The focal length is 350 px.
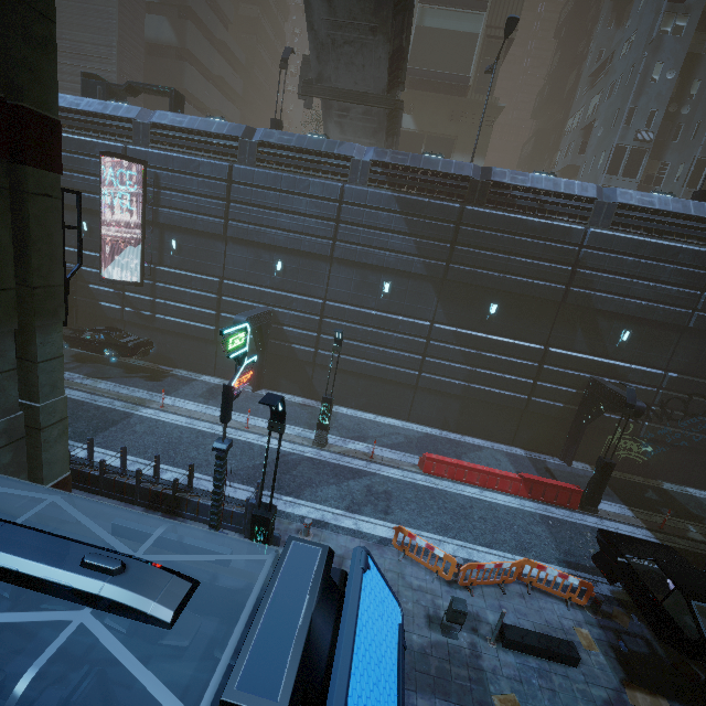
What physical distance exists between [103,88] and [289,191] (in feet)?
45.5

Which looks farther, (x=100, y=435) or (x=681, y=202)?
(x=681, y=202)

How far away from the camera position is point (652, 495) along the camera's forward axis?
1766 centimetres

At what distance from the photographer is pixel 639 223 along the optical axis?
55.4 feet

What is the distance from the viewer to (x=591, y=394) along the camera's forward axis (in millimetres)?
17953

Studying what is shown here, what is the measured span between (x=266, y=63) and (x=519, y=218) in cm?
4752

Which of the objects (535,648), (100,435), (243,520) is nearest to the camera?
(535,648)

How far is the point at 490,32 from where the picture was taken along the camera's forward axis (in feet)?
103

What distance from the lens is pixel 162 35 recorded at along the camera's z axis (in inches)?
1184

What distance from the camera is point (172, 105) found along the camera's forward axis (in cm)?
2091

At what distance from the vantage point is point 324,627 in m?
3.95

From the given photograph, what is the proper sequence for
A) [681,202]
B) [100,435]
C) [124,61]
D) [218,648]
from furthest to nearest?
[124,61] → [681,202] → [100,435] → [218,648]

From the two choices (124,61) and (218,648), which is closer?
(218,648)

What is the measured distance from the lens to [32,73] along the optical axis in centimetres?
705

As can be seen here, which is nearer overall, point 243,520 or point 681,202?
point 243,520

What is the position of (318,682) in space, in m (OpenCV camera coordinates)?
(-0.34, 3.25, 3.48)

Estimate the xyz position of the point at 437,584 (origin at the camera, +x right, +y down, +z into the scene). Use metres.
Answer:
(2.46, 6.74, 10.30)

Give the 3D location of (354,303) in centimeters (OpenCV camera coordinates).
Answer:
(9, -270, 1941)

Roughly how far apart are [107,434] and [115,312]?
10.1 meters

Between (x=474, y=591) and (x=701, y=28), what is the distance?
41.8 meters

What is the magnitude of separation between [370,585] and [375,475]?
34.0 feet

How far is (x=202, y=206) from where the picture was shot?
19.0m

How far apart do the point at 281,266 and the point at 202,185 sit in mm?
5854
